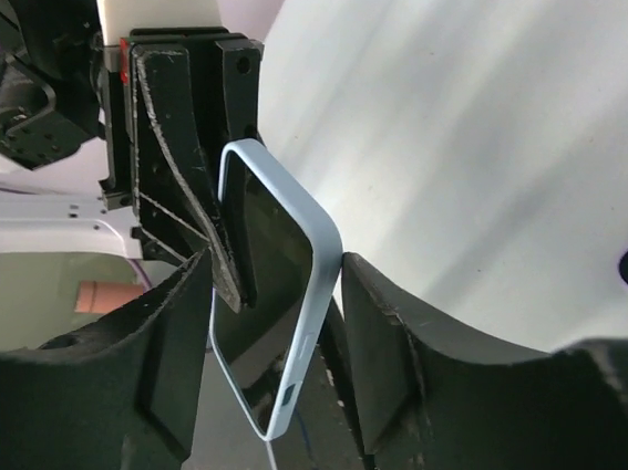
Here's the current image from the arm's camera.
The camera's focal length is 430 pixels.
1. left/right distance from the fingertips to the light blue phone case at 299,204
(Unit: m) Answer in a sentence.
Compared with the fingertips, the light blue phone case at 299,204 sits off to the side by 0.008 m right.
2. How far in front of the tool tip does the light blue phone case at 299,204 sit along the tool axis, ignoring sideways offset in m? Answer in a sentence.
The remaining forward travel before the fingers are even with the light blue phone case at 299,204 is 0.013 m.
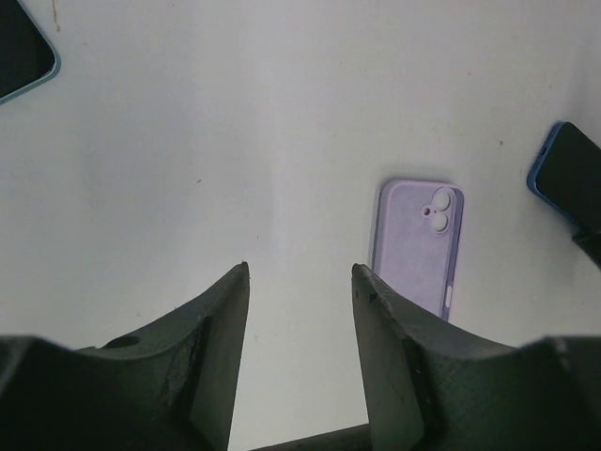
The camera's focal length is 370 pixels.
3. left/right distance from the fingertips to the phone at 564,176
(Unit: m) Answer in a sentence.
Compared with the fingertips, the phone at 564,176 sits off to the side by 0.242 m right.
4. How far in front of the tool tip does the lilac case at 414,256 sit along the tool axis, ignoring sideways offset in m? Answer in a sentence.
The remaining forward travel before the fingers are even with the lilac case at 414,256 is 0.091 m.
